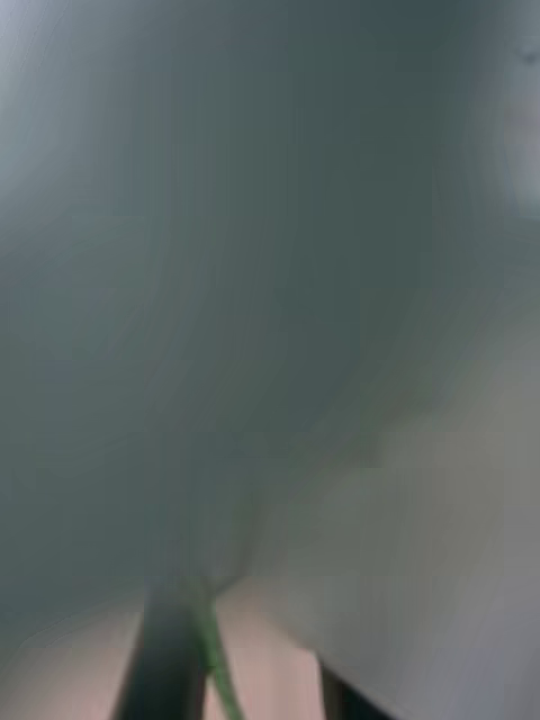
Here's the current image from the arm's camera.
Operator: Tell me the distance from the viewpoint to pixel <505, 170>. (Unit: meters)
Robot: Approx. 0.149 m
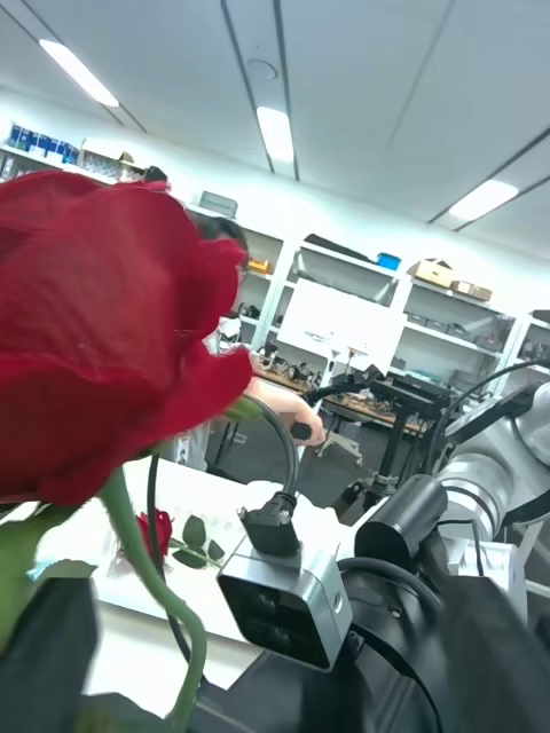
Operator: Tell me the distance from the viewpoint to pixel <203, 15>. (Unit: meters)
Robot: Approx. 3.015 m
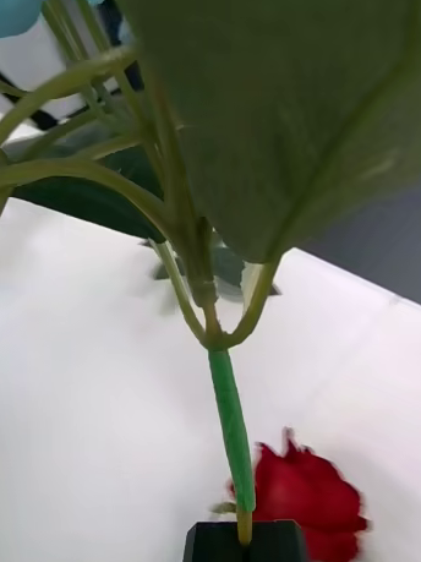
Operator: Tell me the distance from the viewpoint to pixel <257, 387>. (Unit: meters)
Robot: Approx. 0.409 m
